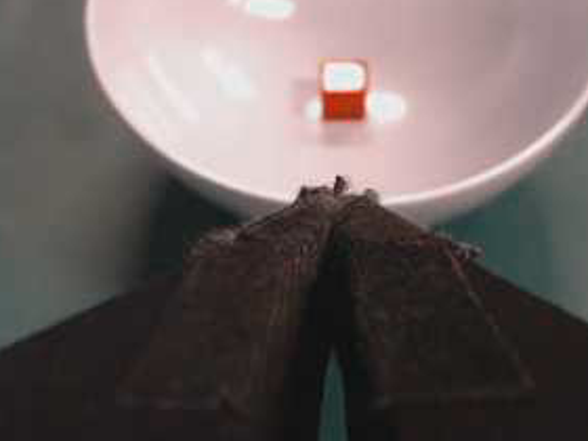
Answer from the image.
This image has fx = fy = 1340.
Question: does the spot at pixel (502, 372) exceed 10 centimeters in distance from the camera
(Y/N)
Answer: N

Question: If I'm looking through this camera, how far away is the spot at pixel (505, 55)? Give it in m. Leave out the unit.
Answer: 0.285

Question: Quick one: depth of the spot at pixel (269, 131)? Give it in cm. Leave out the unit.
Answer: 29.2

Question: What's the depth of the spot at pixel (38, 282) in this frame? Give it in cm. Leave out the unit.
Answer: 29.0

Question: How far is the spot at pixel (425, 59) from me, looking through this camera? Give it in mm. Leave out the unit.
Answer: 303

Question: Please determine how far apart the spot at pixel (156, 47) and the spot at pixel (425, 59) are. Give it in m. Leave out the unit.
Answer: 0.064

